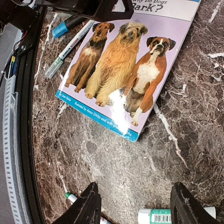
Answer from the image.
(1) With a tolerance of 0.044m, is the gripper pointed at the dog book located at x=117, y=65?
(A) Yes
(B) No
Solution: (B) No
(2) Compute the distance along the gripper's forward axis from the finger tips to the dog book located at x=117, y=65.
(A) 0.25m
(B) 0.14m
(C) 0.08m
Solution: (B) 0.14m
